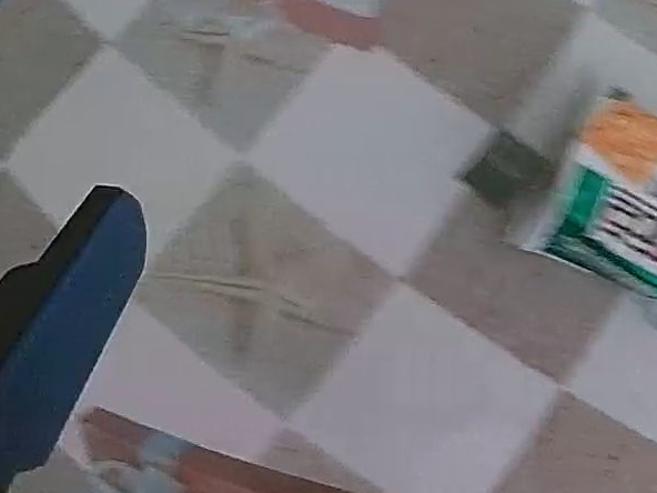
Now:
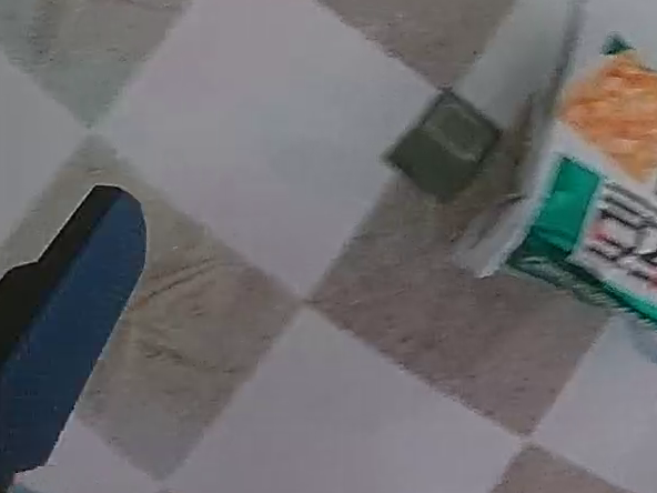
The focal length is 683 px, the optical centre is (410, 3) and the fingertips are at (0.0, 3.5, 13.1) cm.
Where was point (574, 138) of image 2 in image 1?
[588, 153]
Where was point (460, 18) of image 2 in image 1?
[508, 79]
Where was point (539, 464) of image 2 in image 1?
[573, 409]
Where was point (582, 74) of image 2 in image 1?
[594, 112]
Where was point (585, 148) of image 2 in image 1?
[597, 160]
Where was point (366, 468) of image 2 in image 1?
[442, 407]
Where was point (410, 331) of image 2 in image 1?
[475, 300]
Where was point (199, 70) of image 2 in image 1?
[322, 114]
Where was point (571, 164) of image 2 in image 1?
[587, 172]
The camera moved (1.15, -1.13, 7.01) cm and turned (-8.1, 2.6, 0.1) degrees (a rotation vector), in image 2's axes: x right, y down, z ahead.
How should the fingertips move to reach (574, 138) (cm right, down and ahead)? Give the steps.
Match in image 1: (588, 153)
Lens distortion: small
With the camera's turn undone = (588, 153) rotated by (8.1, -2.6, -0.1) degrees = (552, 53)
Shift in y = 53 - 138 = -85 px
Pixels from centre = 53 - 3 = 50 px
Depth = (focal length * move down - pixels from centre * move ahead) / shift = (683 * (-1.13) - 50 * 7.01) / (-85) = (-771.79 - 350.5) / (-85) = -1122.29 / (-85) = 13.2 cm
Right of the camera ~ 3.3 cm
Down from the camera ~ 2.7 cm
From the fingertips = (right, down, depth) - fingertips = (3.3, 2.7, 13.2) - (0.0, 3.5, 13.1) = (3.3, -0.8, 0.1) cm
Between the fingers? maybe
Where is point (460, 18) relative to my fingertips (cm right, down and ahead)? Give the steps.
Match in image 1: (508, 79)
Lens distortion: small
With the camera's turn undone = (508, 79) rotated by (8.1, -2.6, -0.1) degrees = (476, -18)
Shift in y = -18 - 18 = -36 px
Pixels from centre = -18 - 3 = -21 px
Depth = (focal length * move down - pixels from centre * move ahead) / shift = (683 * (-1.13) - (-21) * 7.01) / (-36) = (-771.79 - (-147.21)) / (-36) = -624.58 / (-36) = 17.3 cm
Right of the camera = (x - centre x) * depth / focal length = (460 - 410) * 17.3 / 683 = 1.3 cm
Down from the camera = (y - centre y) * depth / focal length = (18 - 3) * 17.3 / 683 = 0.4 cm
From the fingertips = (right, down, depth) - fingertips = (1.3, 0.4, 17.3) - (0.0, 3.5, 13.1) = (1.3, -3.1, 4.2) cm
Between the fingers? no
